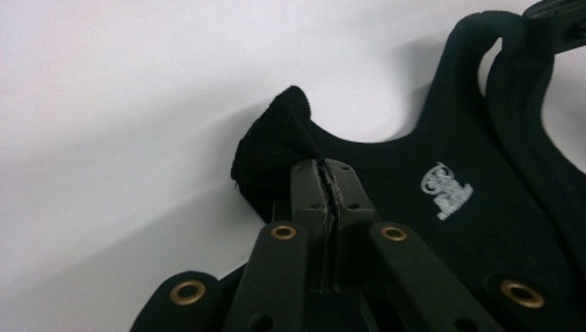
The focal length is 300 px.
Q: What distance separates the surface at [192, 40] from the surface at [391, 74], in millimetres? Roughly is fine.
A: ~121 mm
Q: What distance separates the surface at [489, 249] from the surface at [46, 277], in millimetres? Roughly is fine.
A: ~192 mm
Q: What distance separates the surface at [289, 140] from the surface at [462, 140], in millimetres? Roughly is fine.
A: ~133 mm
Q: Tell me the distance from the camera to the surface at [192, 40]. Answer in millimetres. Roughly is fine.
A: ~159 mm
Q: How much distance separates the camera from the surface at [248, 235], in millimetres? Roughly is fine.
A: ~124 mm
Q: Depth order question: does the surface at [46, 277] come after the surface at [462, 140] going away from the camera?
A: no
